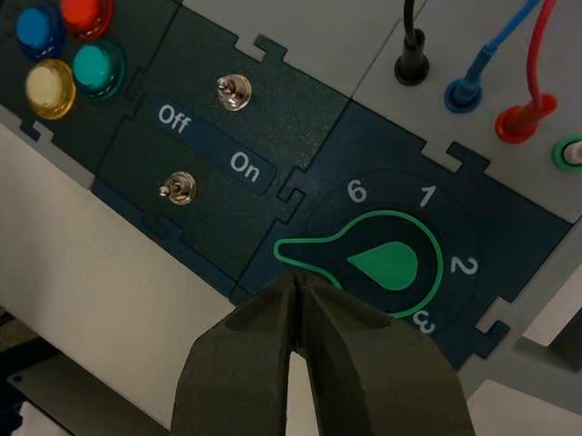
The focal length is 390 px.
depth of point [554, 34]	14.9 centimeters
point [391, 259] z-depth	14.6 centimeters
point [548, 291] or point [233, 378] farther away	point [548, 291]
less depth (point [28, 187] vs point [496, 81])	point [496, 81]
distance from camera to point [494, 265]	15.7 centimeters
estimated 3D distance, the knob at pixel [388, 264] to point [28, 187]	32.2 centimeters
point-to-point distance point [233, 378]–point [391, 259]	9.1 centimeters
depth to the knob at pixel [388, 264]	14.7 centimeters
